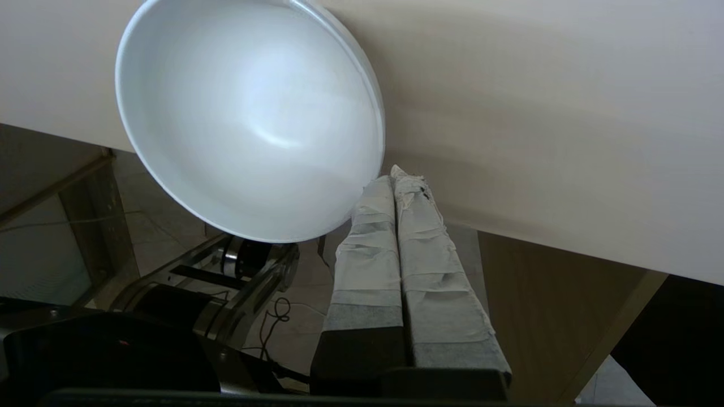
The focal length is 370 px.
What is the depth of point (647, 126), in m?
0.184
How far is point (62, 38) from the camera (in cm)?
20.3
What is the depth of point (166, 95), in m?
0.167
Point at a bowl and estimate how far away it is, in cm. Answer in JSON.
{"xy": [248, 112], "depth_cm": 18.8}
